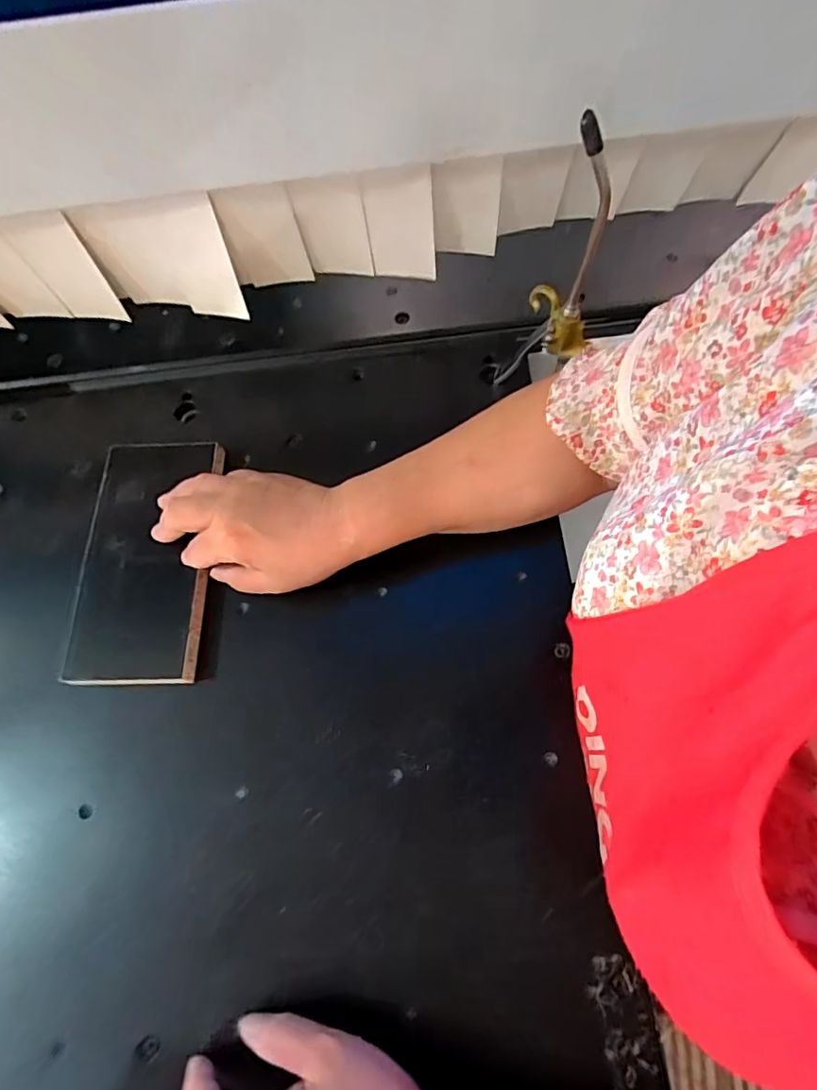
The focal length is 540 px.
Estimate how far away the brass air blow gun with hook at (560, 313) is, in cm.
36.0
